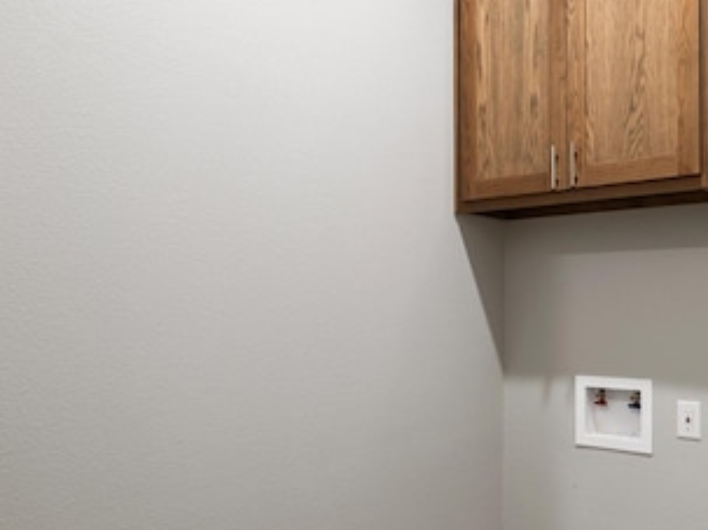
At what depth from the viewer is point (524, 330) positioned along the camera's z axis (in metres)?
2.45

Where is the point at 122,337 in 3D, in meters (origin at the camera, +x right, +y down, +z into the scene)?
(-0.48, 0.16, 1.54)

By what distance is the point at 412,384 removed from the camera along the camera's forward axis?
2.15 meters

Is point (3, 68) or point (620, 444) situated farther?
point (620, 444)

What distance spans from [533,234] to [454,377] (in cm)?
61

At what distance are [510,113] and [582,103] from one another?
27 cm

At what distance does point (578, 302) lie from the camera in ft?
7.52

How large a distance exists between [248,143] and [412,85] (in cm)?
68

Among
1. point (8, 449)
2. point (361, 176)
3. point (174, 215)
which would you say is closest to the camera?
point (8, 449)

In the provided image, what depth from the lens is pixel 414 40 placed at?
2.22 metres

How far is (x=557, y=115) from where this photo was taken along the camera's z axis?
2048 mm

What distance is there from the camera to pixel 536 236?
2432 mm

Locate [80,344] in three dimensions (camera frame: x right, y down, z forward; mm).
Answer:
(-547, 167, 1482)

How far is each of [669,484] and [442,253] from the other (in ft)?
3.47

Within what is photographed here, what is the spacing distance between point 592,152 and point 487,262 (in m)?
0.64

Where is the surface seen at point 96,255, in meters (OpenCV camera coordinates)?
(-0.52, -0.02, 1.51)

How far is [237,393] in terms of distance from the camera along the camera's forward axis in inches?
67.8

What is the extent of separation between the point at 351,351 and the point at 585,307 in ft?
2.84

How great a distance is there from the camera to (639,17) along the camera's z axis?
6.11 ft

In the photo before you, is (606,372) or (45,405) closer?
(45,405)

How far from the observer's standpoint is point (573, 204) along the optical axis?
6.82 feet

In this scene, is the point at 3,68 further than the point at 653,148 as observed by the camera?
No

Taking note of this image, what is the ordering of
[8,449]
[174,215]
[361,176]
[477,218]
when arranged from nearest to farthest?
[8,449] → [174,215] → [361,176] → [477,218]
